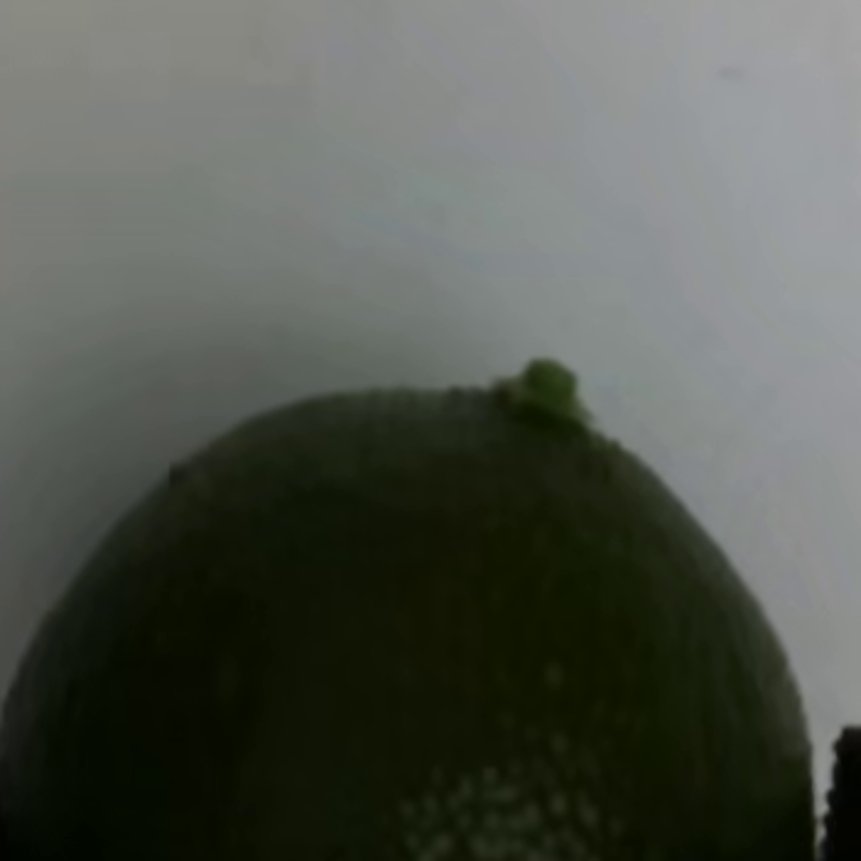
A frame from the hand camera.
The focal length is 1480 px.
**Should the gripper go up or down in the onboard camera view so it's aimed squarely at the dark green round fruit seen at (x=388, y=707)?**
Move the hand up.

